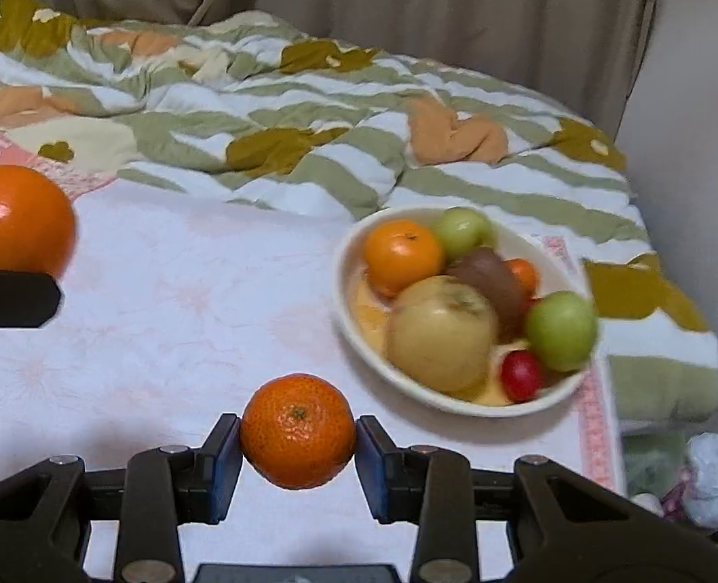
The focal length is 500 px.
Is it the surface at (118, 362) or the surface at (289, 548) that's farther from the camera? -> the surface at (118, 362)
How far back from the lens is the surface at (355, 427)? -> 139 millimeters
The surface at (489, 317) is how far from the camera? -> 306 millimeters
the surface at (299, 245) vs the surface at (172, 19), which is further away -> the surface at (172, 19)
Less than 2000 millimeters between the lens and the surface at (218, 54)? Return a boolean. -> true
